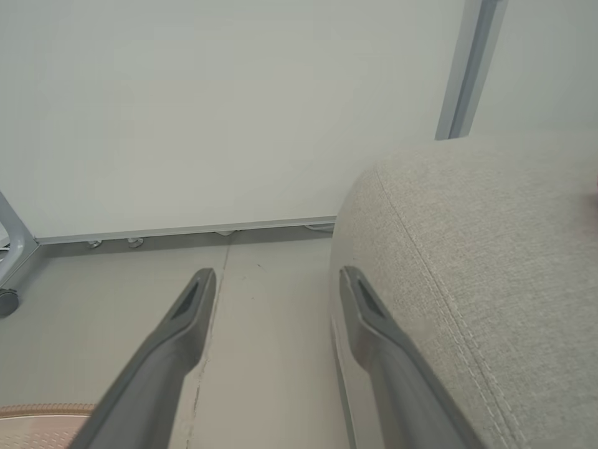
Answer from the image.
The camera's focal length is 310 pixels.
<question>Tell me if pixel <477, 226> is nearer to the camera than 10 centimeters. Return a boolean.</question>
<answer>false</answer>
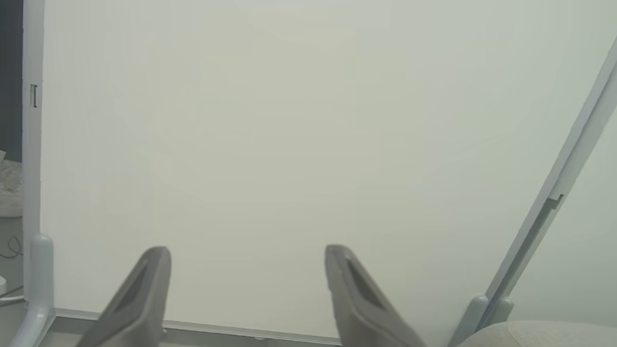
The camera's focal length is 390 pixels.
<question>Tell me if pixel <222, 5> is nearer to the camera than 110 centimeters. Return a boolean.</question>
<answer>true</answer>
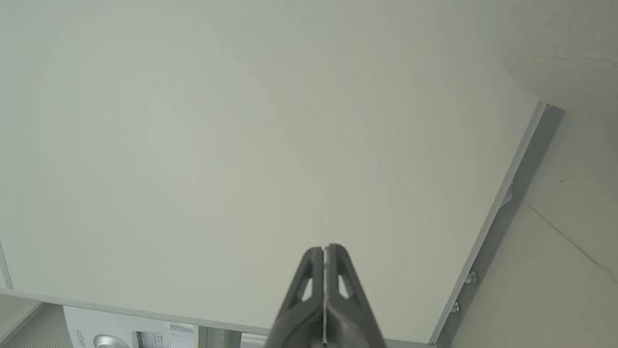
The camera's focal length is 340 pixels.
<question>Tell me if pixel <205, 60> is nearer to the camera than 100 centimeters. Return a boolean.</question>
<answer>true</answer>
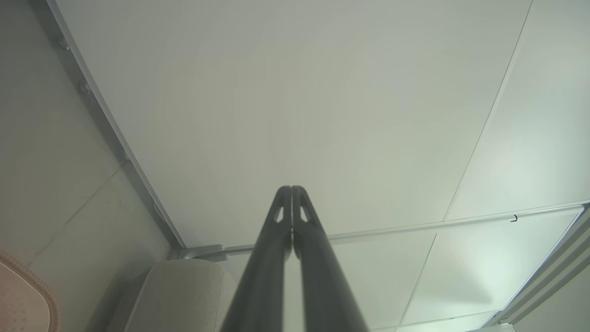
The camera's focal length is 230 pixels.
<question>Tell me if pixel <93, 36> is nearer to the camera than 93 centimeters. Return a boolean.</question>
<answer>true</answer>
